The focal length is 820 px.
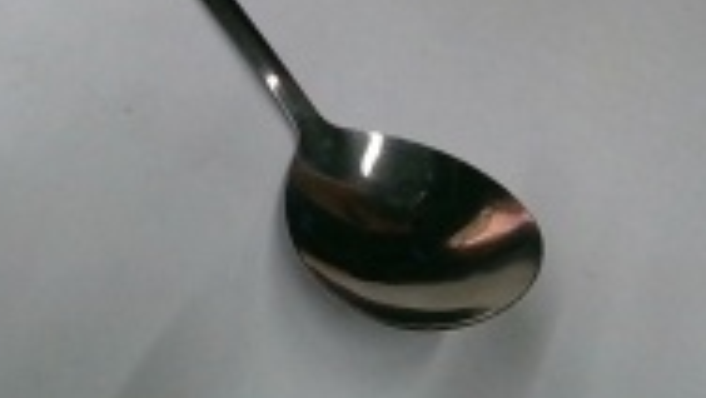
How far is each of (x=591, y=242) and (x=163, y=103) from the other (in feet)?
0.280

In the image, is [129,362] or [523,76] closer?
[129,362]

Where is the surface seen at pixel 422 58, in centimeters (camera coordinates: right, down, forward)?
(1.5, -3.0, 17.4)

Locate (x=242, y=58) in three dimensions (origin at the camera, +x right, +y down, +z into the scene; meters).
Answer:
(-0.023, -0.029, 0.165)

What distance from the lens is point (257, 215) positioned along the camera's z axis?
0.483 feet

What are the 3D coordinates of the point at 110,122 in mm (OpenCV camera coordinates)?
(-46, -15, 152)

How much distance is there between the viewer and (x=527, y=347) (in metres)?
0.144

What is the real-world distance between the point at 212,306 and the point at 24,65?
0.062 m

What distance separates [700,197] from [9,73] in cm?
13.8

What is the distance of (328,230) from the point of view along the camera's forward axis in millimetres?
137

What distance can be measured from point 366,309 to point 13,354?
0.055m

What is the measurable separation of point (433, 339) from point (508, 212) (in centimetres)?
2.5

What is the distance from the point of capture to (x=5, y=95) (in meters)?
0.151

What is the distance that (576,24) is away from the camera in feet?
0.611

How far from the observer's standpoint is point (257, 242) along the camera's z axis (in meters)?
0.145

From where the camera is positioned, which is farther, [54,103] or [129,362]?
[54,103]

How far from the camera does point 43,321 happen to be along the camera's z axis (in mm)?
131

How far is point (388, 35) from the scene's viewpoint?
175mm

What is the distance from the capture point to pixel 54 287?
5.27 inches

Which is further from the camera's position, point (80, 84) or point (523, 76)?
point (523, 76)

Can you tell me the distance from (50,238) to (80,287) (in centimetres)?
1.1

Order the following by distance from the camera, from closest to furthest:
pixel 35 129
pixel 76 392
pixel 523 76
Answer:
1. pixel 76 392
2. pixel 35 129
3. pixel 523 76

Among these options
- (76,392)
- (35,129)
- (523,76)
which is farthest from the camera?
(523,76)
